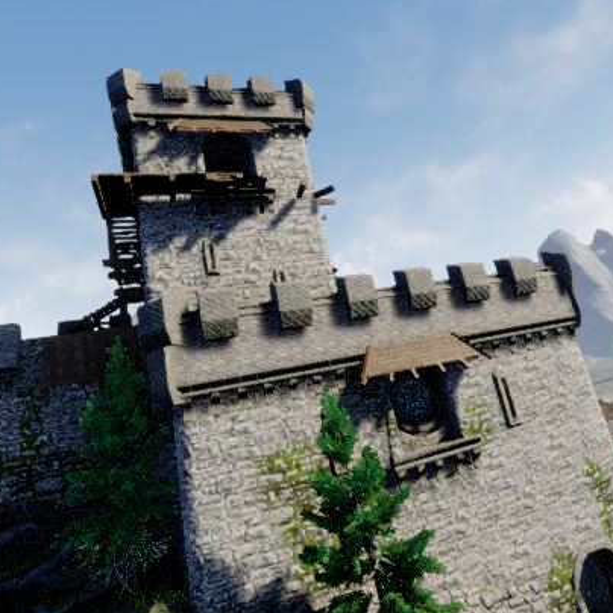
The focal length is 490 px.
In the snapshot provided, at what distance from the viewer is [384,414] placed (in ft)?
68.1

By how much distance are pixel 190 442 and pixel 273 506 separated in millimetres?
3843

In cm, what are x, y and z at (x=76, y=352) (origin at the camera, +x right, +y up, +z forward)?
(-1332, -255, 3160)

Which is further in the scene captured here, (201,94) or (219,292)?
(201,94)

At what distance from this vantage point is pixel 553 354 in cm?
2344

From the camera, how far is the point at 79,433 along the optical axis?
1202 inches

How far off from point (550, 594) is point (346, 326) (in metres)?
13.9

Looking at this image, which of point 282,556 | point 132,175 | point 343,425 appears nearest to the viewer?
point 343,425

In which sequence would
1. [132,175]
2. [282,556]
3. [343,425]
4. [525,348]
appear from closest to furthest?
1. [343,425]
2. [282,556]
3. [525,348]
4. [132,175]

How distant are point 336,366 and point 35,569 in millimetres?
16994

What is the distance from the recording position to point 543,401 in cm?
2256

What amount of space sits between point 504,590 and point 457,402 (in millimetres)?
7397

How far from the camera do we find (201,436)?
62.7 ft

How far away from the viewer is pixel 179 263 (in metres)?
26.4

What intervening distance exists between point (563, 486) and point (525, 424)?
315 centimetres

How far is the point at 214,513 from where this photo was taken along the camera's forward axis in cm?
1849

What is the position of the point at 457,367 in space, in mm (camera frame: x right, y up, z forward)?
(7083, -2815, 22089)

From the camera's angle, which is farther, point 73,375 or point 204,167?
point 73,375

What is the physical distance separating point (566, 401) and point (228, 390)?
52.9ft

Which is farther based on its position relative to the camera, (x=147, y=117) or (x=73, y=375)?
(x=73, y=375)

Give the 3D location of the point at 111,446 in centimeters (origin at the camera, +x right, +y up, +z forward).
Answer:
(-886, -641, 2509)

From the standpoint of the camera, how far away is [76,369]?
31.3m

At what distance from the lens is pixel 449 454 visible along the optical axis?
20345 millimetres
